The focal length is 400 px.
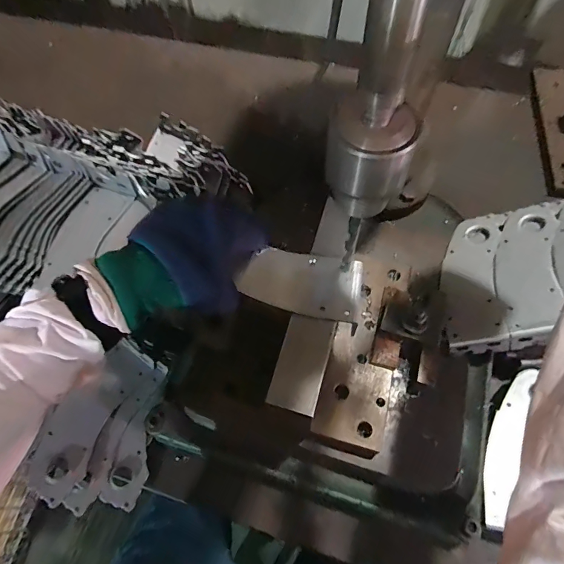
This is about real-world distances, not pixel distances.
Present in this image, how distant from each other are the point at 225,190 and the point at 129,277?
0.910ft

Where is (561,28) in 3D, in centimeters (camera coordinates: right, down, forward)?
(65.7, -59.5, 93.6)

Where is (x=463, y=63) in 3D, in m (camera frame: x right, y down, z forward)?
(0.492, -0.593, 1.082)

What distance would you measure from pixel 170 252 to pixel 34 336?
117mm

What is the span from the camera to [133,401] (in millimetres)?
483

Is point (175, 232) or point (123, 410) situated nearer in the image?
point (175, 232)

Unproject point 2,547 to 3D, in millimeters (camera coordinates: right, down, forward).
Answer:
(-651, 618, 926)

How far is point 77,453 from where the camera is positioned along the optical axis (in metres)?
0.43

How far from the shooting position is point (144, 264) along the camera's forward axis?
328 mm

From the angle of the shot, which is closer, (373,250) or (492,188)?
(373,250)

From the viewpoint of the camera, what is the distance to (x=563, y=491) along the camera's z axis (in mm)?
187

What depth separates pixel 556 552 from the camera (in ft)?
0.55

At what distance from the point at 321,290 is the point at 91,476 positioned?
1.070ft

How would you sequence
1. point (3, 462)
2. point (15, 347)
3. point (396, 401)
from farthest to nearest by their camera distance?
point (396, 401), point (3, 462), point (15, 347)

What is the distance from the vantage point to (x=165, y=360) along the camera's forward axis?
1.623ft

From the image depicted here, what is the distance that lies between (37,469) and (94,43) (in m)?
0.81

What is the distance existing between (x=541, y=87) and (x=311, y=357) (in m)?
0.72

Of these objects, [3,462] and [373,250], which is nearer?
[3,462]

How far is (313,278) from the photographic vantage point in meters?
0.36

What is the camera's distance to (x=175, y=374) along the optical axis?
47.1 cm

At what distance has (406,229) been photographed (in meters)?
0.53

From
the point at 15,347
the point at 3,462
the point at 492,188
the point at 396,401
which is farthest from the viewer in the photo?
the point at 492,188

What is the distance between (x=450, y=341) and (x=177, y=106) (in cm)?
64.2
